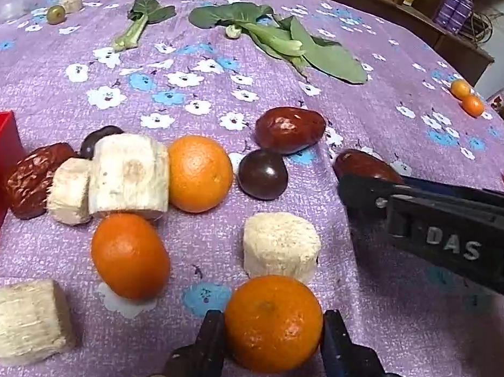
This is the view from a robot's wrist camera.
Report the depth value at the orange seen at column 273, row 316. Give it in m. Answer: Roughly 0.105m.
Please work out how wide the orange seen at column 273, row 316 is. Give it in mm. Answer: Close to 33mm.
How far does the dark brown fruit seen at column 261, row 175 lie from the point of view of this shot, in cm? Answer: 16.6cm.
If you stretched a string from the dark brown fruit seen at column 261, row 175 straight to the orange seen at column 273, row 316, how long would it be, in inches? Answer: 3.3in
